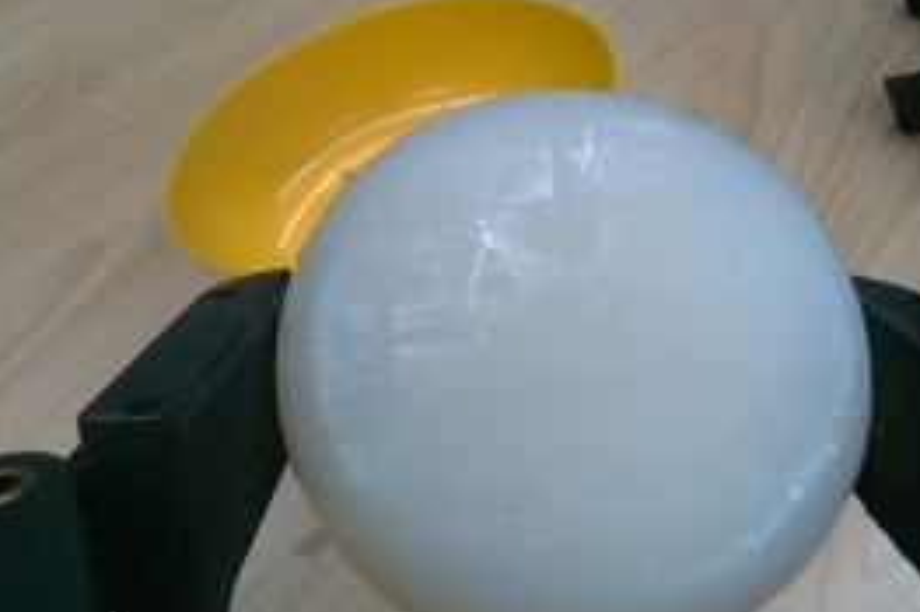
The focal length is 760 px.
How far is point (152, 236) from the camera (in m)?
0.231
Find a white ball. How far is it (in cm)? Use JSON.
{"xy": [571, 351], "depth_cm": 7.8}
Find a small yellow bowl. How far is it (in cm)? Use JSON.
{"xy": [435, 54], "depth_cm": 22.0}
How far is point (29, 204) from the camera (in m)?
0.233
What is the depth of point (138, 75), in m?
0.264
